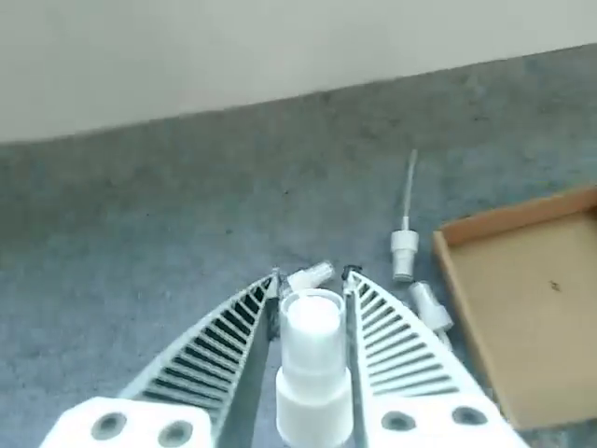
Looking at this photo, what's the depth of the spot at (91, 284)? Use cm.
about 42.9 cm
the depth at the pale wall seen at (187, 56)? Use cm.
about 41.9 cm
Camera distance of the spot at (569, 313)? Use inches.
about 13.0 in
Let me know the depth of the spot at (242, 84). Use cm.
about 45.5 cm
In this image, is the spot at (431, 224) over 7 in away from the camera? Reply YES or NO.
YES
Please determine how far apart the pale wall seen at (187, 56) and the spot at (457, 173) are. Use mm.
about 285 mm
